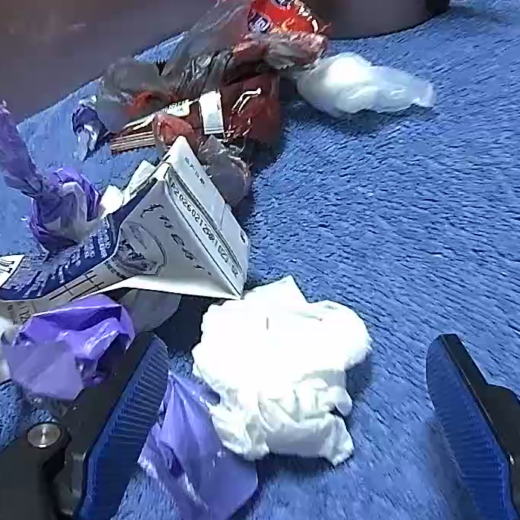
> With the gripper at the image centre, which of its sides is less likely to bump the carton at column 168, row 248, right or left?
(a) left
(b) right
(b) right
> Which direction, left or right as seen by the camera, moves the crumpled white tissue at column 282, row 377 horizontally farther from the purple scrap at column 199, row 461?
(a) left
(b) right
(b) right
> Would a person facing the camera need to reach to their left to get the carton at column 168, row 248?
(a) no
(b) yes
(a) no
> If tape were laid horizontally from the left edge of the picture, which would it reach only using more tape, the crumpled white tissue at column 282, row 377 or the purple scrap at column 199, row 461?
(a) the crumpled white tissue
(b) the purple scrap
(a) the crumpled white tissue
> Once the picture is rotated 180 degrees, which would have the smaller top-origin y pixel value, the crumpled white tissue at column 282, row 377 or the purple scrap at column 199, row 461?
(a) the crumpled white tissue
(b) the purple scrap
(b) the purple scrap
